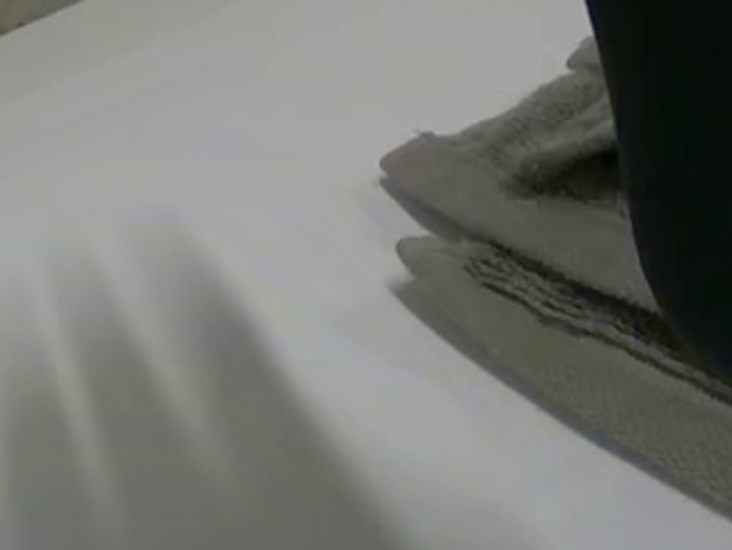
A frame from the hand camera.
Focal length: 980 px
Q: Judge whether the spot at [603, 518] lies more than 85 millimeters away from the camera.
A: yes
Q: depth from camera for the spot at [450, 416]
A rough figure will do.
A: 209 millimeters
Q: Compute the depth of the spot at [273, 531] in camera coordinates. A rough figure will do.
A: 195 millimeters
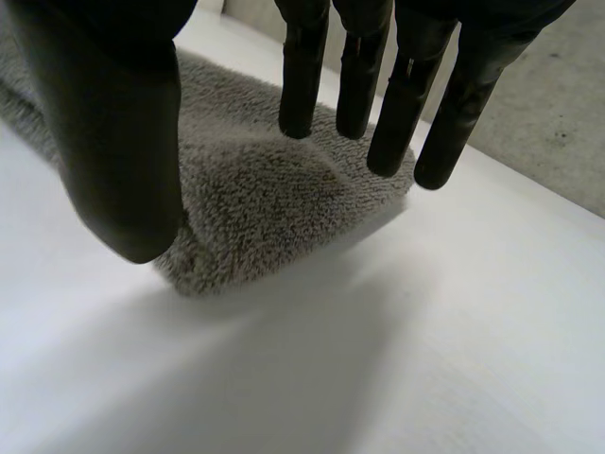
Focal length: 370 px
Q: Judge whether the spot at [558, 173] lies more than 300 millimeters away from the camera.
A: yes
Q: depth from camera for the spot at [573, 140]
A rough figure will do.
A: 554 millimeters
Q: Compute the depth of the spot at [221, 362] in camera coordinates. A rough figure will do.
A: 133 millimeters
